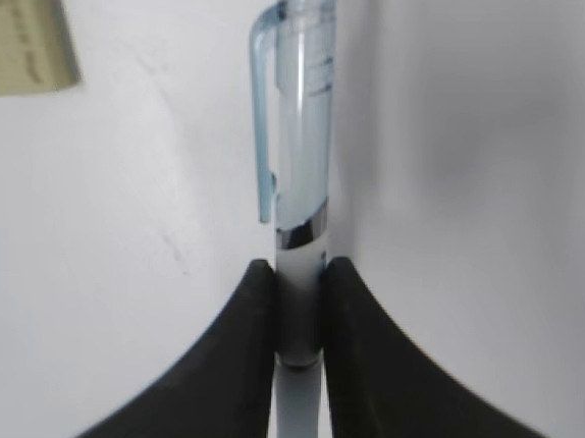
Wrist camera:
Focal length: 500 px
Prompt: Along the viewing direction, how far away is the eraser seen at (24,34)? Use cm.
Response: 13.4 centimetres

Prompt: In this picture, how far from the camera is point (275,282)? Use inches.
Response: 4.2 inches

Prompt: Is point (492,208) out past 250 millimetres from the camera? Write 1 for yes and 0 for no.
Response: 0

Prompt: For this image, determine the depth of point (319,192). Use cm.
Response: 10.4 centimetres

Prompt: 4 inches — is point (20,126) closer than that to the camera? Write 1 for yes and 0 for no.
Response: 0

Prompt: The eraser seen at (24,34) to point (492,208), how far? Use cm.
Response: 14.9 centimetres

